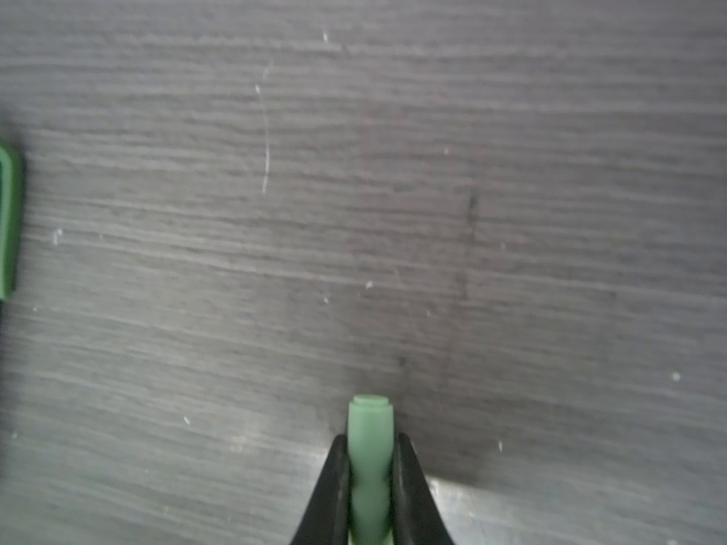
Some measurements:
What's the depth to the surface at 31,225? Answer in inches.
4.4 inches
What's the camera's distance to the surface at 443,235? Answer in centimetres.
8.8 centimetres
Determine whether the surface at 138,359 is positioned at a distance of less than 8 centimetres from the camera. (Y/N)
N
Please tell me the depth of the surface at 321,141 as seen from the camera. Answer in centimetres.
9.2 centimetres
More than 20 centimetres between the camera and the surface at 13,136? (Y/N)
N
